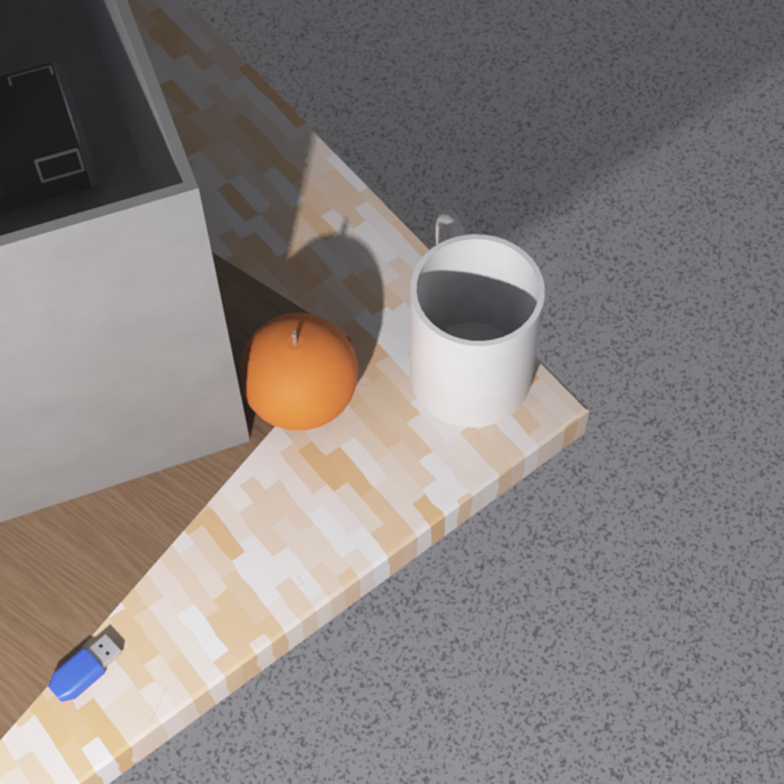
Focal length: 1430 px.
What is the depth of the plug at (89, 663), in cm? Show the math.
Actual span ≈ 3.7 cm
Edge pixels: (55, 694), (113, 643)
Apparent span = √((113 - 55)² + (694 - 643)²) = 77 px
Depth = focal length · actual span / apparent span = 1430 · 3.7 / 77 = 68.7 cm
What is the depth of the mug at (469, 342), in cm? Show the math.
Actual span ≈ 10.5 cm
Edge pixels: (457, 424), (485, 235)
Apparent span = √((485 - 457)² + (424 - 235)²) = 191 px
Depth = focal length · actual span / apparent span = 1430 · 10.5 / 191 = 78.6 cm
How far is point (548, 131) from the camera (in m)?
1.994
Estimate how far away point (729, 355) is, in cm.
181.2
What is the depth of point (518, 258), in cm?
73.1
